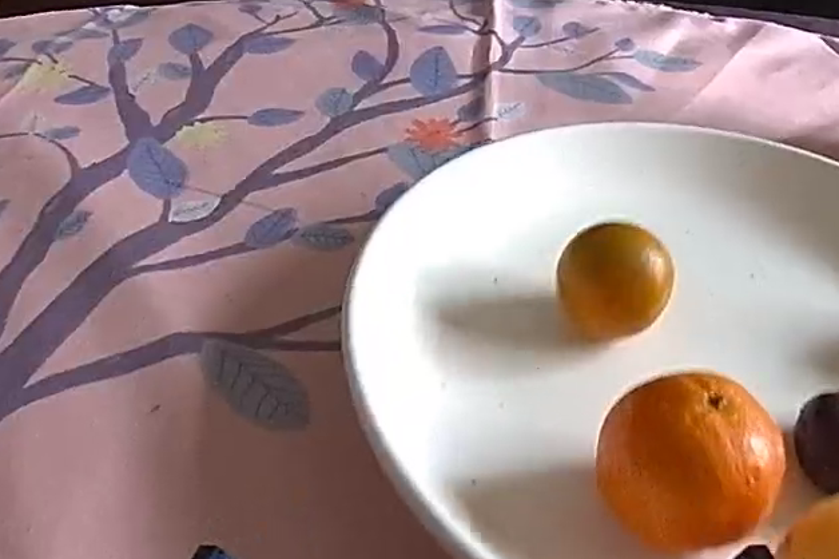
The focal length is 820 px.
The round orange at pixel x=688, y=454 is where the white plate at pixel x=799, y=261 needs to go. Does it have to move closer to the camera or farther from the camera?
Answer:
closer
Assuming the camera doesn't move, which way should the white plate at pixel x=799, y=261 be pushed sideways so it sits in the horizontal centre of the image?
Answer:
left
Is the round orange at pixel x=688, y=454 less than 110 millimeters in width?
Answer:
yes
